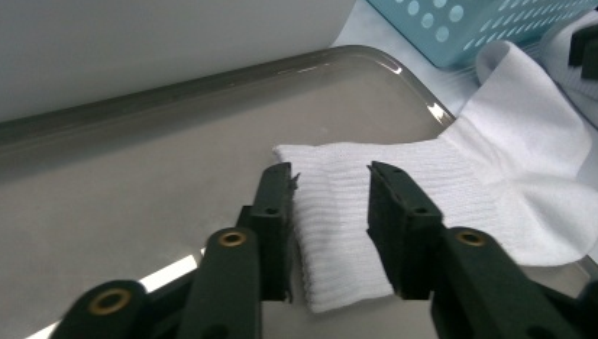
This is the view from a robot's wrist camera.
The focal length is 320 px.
**Question:** What depth would a depth sensor at the camera report for the spot at column 514, row 174? A rough figure will do. Tell me briefly.
**Answer:** Roughly 18 centimetres.

**Question:** What's the camera's distance to the spot at column 19, row 260? A rough figure will do. Tell me briefly.
**Answer:** The spot at column 19, row 260 sits about 10 centimetres away.

**Question:** Determine the distance from the spot at column 398, row 115 to the spot at column 514, row 174. A rough figure will do. Tell me briefly.
**Answer:** Around 7 centimetres, point to point.

**Question:** Estimate how far from the lens the spot at column 86, row 34 is. A rough figure will do. Tell me briefly.
**Answer:** 11 centimetres from the camera.

**Question:** Which of the spot at column 390, row 125 and the spot at column 126, row 68 is at the front, depth-wise? Tell me briefly.
**Answer:** Should be the spot at column 126, row 68.

**Question:** how far the spot at column 280, row 44 from the spot at column 19, row 260
A rough figure will do. Tell me briefly.
**Answer:** Straight line: 14 centimetres.

**Question:** Quick one: depth of the spot at column 280, row 44? A rough figure will do. Tell me briefly.
**Answer:** About 17 centimetres.

**Question:** Depth estimate for the spot at column 398, row 115, please. A rough figure will do. Tell me briefly.
**Answer:** That's 19 centimetres.

